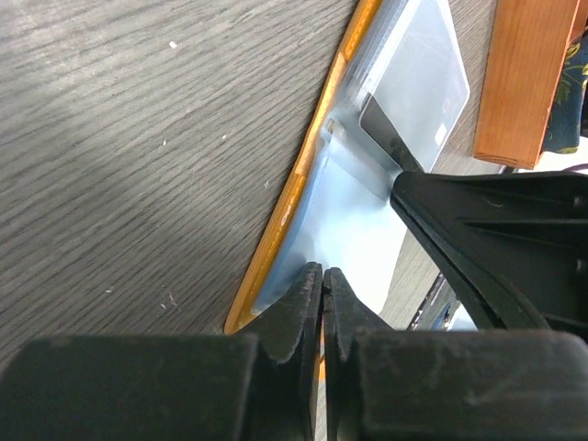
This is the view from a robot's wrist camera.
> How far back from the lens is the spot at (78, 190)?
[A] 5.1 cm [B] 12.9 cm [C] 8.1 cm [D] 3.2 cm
C
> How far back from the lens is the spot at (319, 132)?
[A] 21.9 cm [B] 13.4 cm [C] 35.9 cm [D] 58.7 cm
B
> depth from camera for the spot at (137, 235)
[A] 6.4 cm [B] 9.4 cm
B
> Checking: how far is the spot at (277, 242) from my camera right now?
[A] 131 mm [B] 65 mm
A
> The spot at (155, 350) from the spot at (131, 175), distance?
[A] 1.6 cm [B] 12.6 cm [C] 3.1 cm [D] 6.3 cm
D
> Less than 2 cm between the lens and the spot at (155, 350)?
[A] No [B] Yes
A
